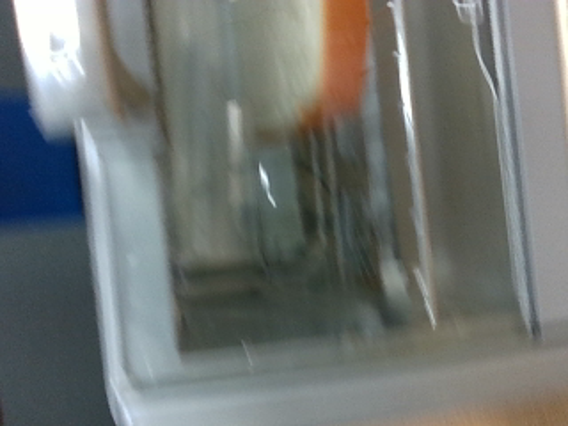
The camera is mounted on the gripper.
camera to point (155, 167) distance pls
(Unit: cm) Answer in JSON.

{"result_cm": 18.6}

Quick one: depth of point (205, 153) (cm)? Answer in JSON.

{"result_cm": 40.2}

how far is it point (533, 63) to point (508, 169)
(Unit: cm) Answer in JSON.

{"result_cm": 4.2}

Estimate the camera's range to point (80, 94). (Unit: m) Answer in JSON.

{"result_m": 0.138}

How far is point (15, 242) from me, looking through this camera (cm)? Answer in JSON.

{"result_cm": 54.5}

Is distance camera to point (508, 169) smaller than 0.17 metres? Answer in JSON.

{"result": false}

